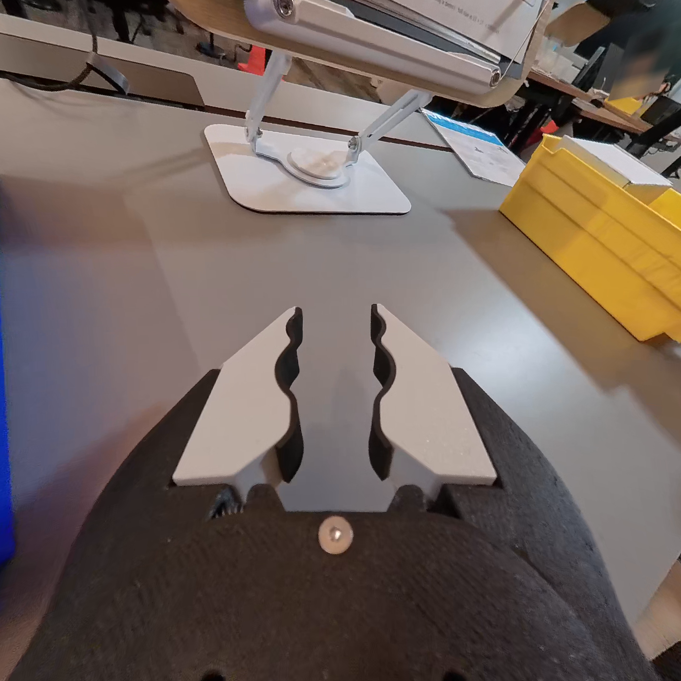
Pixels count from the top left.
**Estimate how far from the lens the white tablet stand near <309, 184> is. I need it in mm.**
326 millimeters

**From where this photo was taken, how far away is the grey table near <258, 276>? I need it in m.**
0.230 meters

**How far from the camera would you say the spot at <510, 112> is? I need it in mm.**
2550 millimeters

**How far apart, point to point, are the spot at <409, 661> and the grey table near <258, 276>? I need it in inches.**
8.9 inches

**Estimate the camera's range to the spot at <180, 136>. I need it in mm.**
310 millimeters

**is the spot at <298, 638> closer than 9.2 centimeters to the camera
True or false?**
true

